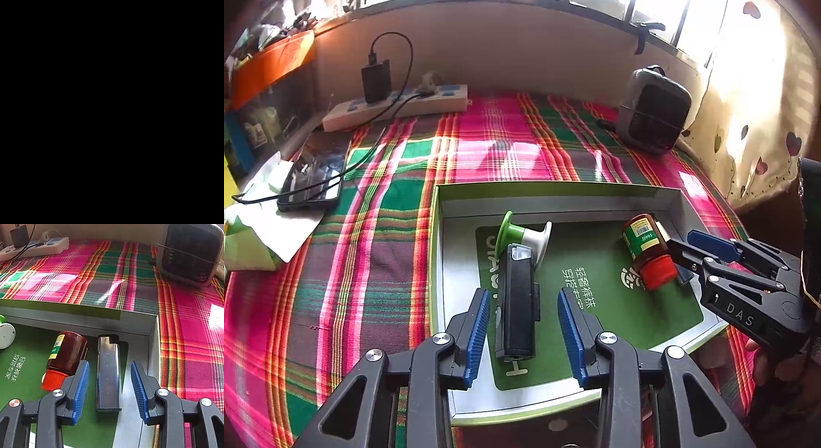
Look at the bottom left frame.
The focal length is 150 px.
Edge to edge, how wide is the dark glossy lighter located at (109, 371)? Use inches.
About 0.8 inches.

